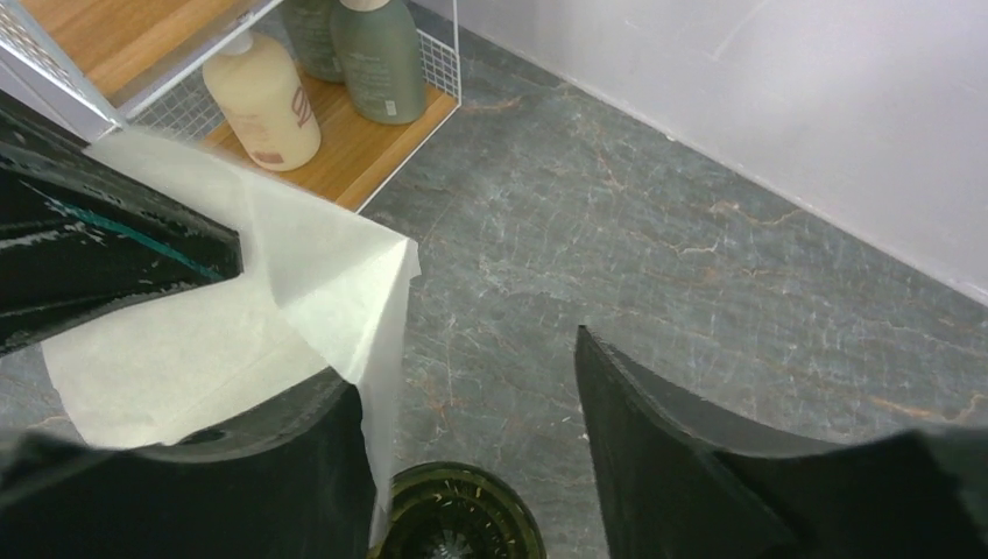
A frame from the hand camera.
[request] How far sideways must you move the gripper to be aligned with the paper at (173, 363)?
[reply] 0.081 m left.
